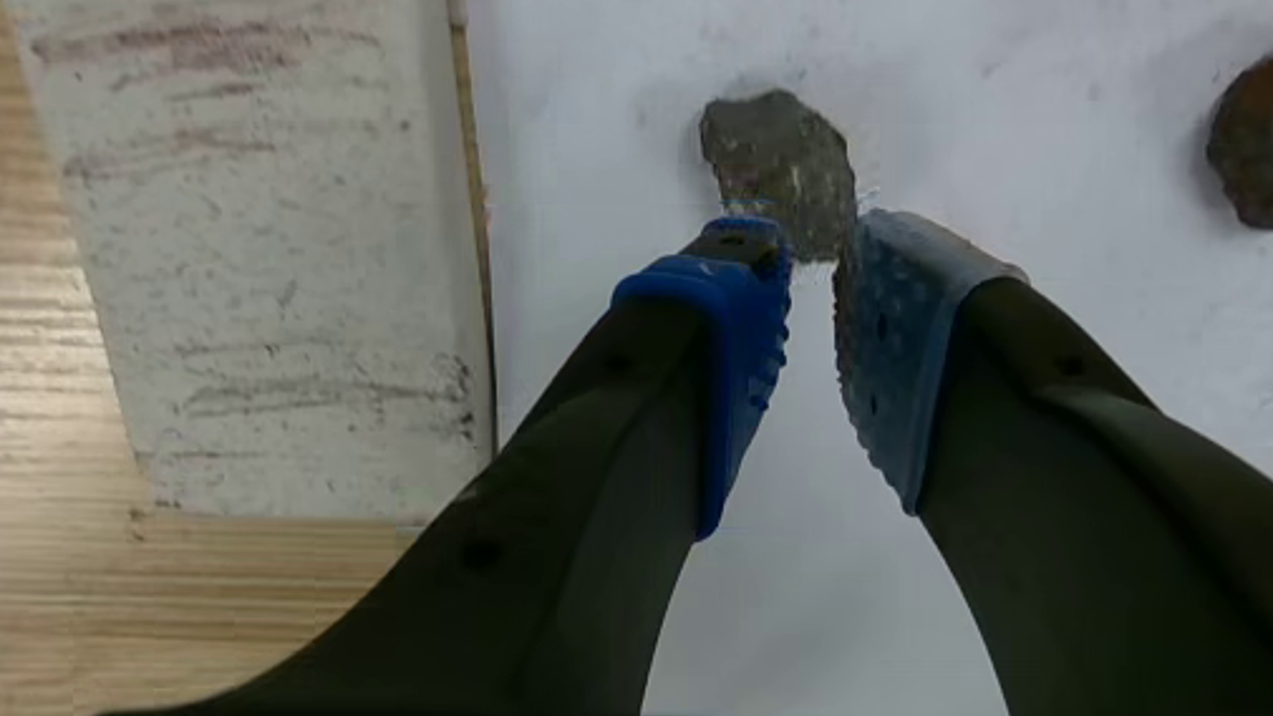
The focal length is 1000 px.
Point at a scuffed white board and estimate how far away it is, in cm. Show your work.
Position in the image: (245, 79)
Opposite edges: (80, 245), (468, 196)
Apparent size = sqrt((468 - 80)**2 + (245 - 196)**2) = 391 px
Actual size ~ 6.1 cm
Distance from the camera = focal length * actual size / apparent size = 1000 * 6.1 / 391 = 15.6 cm
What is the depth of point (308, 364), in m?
0.160
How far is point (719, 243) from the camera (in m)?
0.146
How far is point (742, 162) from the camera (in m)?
0.167
